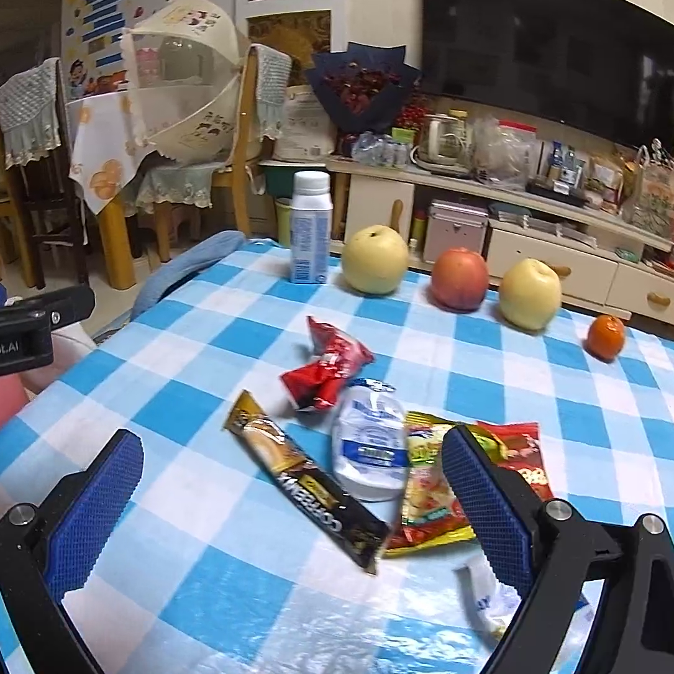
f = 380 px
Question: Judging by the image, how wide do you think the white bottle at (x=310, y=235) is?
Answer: About 4.7 cm.

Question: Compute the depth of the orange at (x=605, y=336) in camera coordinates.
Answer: About 32.8 cm.

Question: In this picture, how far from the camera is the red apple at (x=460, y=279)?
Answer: About 39.9 cm.

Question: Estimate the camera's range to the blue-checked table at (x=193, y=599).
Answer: About 16.3 cm.

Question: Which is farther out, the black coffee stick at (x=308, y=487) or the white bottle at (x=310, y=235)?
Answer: The white bottle.

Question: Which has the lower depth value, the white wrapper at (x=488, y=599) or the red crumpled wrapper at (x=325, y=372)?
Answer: The white wrapper.

